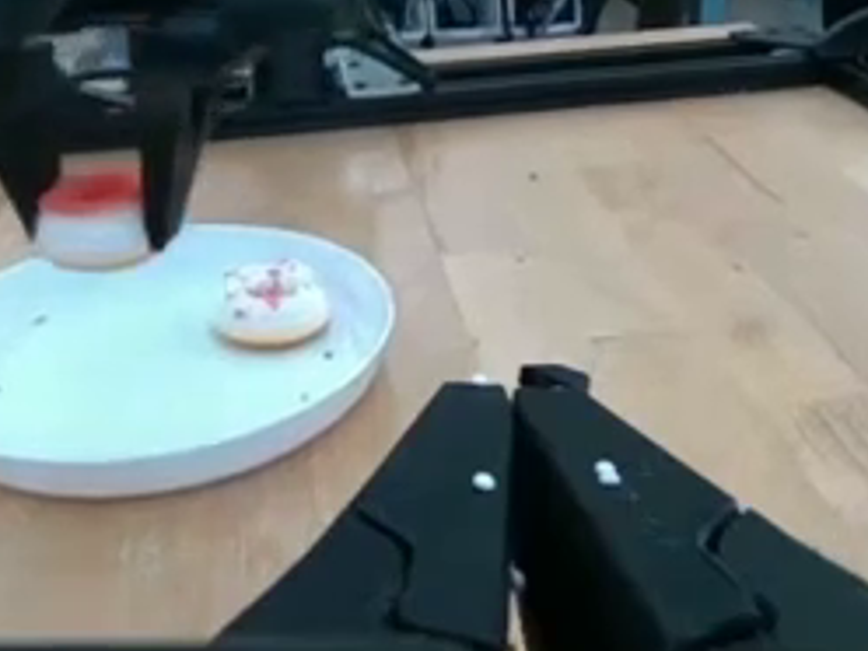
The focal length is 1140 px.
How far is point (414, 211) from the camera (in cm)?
61.8
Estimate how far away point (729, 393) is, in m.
0.430
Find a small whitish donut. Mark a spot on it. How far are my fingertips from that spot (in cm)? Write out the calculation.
Where the fingertips would meet: pixel (504, 406), depth ≈ 10.9 cm
Small whitish donut: pixel (274, 309), depth ≈ 47.3 cm
Forward = object depth - fingertip depth = 47.3 - 10.9 = 36.4 cm
Right of the fingertips ≈ -6.1 cm
Down from the fingertips ≈ 2.2 cm
Straight-line distance = sqrt(forward^2 + right^2 + down^2) = sqrt(36.4^2 + (-6.1)^2 + 2.2^2) = 37.0 cm
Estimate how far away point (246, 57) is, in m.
0.352
